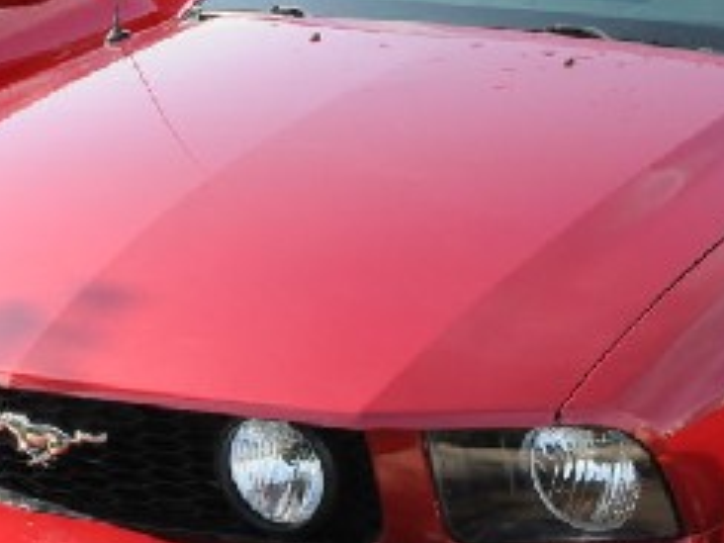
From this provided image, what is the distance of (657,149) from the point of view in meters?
4.08

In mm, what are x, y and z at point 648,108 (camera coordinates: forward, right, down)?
(4261, 481, -275)

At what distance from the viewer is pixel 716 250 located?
148 inches

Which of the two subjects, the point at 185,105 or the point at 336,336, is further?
the point at 185,105

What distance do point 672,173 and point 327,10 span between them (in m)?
1.15

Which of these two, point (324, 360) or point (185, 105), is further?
point (185, 105)

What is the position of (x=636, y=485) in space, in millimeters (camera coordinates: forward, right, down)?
(3465, 375, 292)

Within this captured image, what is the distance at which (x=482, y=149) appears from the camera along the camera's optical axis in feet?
13.5

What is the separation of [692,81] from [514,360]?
1.07 m

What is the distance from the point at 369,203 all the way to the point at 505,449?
0.63m

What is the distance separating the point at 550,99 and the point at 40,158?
33.8 inches

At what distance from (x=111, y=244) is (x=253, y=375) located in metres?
0.46

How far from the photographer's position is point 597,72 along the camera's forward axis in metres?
4.45

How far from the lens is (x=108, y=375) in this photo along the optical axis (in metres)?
3.52

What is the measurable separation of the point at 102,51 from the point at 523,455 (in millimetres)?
1826

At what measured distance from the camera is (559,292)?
11.9 ft

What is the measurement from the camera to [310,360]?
3.50 meters

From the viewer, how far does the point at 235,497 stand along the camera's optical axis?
3.50 m

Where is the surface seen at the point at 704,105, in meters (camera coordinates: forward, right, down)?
(4.27, 0.58, -0.28)

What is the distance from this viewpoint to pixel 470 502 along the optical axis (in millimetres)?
3449
